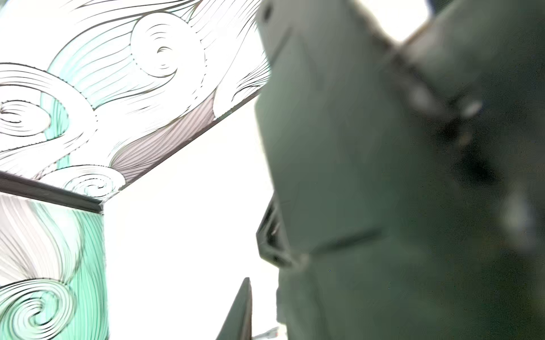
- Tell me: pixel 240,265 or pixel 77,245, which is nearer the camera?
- pixel 240,265
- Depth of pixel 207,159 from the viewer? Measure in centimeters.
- 51.6cm
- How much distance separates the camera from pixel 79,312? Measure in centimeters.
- 40.4cm
